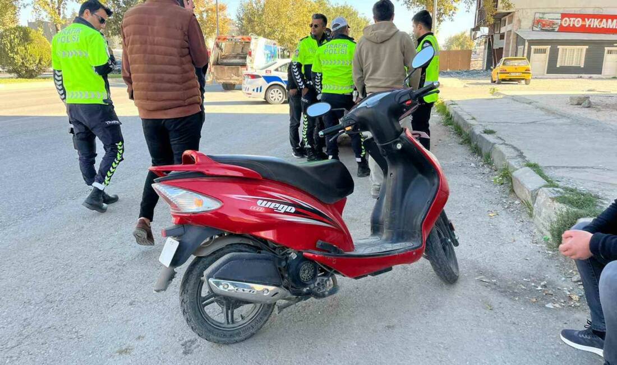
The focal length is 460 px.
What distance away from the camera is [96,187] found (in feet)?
15.3

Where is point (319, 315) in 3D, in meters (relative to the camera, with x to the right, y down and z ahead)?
(0.07, 0.83, 2.87)

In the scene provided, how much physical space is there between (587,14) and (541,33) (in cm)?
335

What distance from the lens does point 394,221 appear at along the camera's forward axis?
3.12 metres

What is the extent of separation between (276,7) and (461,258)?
143 feet

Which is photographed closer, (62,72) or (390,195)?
(390,195)

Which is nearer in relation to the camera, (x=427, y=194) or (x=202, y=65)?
(x=427, y=194)

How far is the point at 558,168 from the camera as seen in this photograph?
5137 mm

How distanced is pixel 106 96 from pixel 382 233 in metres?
3.28

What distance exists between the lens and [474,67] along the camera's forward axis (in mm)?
52125

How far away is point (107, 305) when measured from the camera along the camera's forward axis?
298cm

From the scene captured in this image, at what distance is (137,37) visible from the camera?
3.42 m

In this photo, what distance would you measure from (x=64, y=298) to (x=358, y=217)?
2.62 m

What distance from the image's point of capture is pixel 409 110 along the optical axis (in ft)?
9.70

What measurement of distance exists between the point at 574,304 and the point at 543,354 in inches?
27.1

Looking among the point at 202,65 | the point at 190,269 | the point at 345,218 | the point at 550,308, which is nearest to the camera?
the point at 190,269

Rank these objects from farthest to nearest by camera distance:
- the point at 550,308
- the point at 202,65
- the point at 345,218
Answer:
the point at 345,218 → the point at 202,65 → the point at 550,308

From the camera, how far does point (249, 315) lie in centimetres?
263

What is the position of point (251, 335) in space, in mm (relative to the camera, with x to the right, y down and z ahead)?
(-324, 870, 2607)

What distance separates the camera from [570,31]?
110 feet

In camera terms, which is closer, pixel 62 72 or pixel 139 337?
pixel 139 337

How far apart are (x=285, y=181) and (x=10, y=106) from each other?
14.3 m

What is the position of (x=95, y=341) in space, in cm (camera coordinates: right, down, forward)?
(-121, 90, 261)
